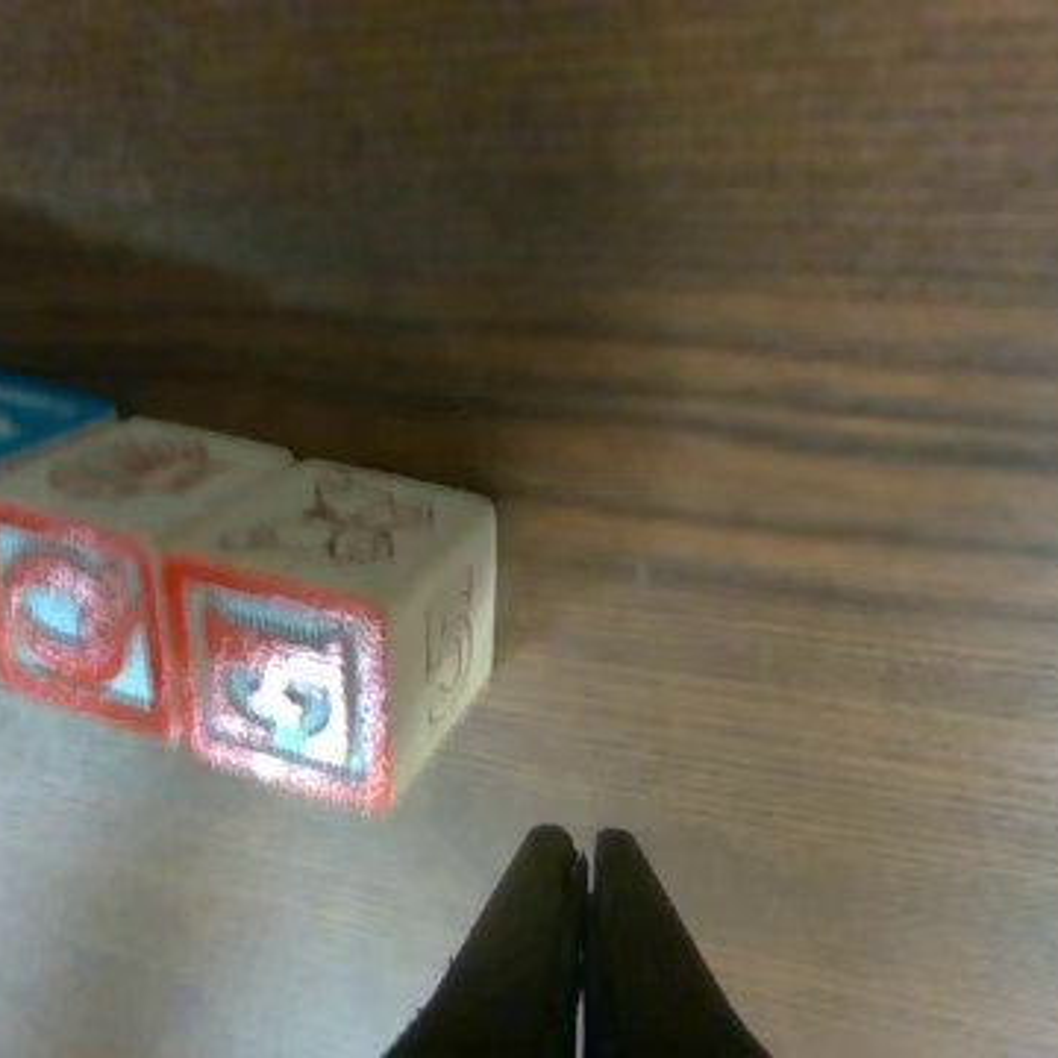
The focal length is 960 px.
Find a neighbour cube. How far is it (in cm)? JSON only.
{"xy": [72, 518], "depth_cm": 11.3}
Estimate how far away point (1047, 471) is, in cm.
10.3
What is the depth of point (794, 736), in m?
0.127
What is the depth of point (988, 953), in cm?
13.0
